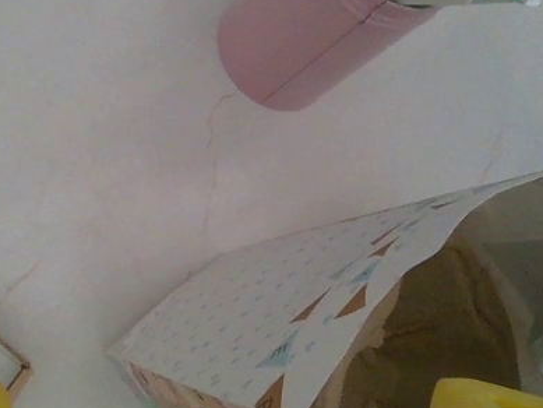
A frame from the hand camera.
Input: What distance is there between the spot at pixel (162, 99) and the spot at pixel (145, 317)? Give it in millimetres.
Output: Approx. 160 millimetres
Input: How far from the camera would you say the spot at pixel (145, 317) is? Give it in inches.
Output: Approx. 13.7 inches
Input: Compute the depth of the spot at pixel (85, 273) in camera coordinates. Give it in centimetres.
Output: Approx. 35.1 centimetres
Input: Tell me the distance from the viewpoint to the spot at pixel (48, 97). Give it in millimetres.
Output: Approx. 362 millimetres
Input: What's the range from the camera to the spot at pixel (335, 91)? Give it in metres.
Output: Approx. 0.480 metres
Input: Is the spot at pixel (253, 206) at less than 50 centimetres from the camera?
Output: Yep
